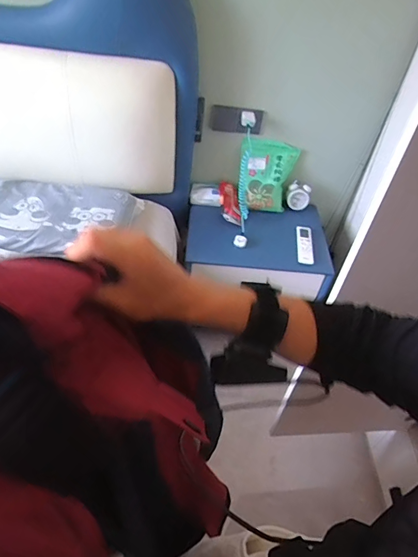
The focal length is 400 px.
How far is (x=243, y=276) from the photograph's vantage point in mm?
1434

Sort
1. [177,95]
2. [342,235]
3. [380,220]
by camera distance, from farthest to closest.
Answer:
[342,235] > [177,95] > [380,220]

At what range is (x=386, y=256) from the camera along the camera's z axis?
87.1 cm

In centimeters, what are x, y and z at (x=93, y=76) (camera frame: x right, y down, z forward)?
(-35.7, -62.8, 124.8)

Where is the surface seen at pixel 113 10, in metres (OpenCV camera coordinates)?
(-0.263, -0.740, 1.109)

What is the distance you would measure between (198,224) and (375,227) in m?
0.781

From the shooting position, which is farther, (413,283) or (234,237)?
(234,237)

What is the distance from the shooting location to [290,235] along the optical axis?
1.542m

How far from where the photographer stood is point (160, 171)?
147.3 centimetres

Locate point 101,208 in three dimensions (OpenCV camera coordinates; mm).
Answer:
(-350, -227, 1310)

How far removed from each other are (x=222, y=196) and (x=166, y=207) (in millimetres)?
231

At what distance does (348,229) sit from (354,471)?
102.3cm

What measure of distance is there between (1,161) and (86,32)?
0.580m

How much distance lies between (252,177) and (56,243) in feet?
2.488

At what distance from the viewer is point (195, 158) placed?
1555 mm

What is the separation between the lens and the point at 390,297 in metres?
0.954

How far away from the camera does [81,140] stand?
1.389 m

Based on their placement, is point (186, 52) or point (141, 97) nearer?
point (186, 52)

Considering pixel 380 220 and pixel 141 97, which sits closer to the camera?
pixel 380 220

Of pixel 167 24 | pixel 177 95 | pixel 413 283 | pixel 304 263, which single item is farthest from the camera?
pixel 304 263

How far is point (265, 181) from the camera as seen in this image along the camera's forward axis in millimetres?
1572

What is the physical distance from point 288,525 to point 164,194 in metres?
1.196

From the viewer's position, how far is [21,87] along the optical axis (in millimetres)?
1315
